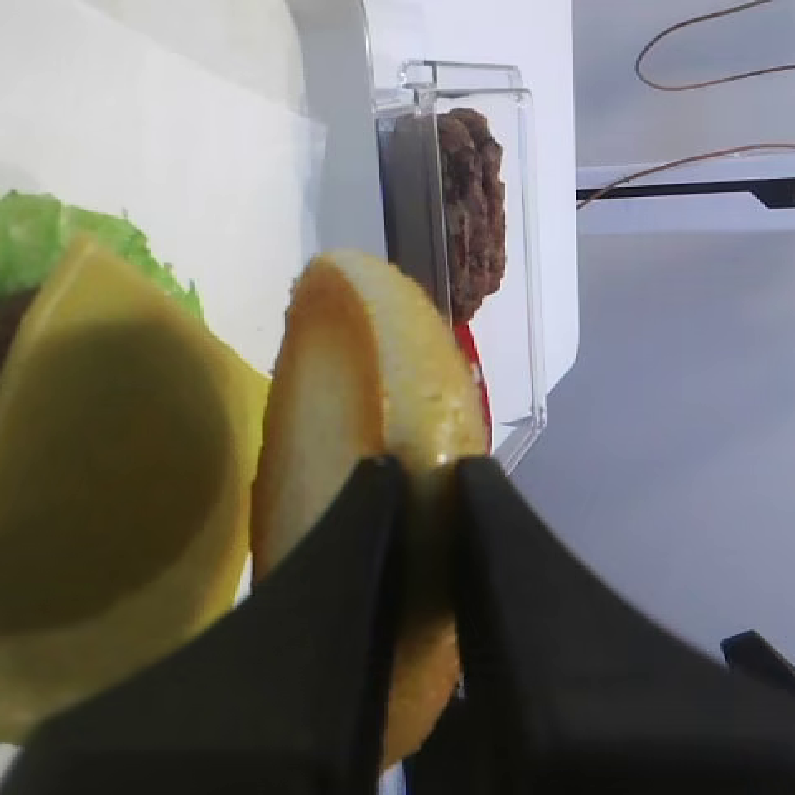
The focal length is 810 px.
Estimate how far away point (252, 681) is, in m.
0.062
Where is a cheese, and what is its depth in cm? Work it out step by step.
Pixel: (90, 550)
Edges: (12, 741), (186, 315)
Apparent size = √((186 − 12)² + (741 − 315)²) = 460 px
True size ≈ 8.7 cm
Depth = focal length × true size ÷ apparent size = 810 × 8.7 ÷ 460 = 15.3 cm
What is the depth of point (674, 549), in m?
1.865
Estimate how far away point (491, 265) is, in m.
0.357
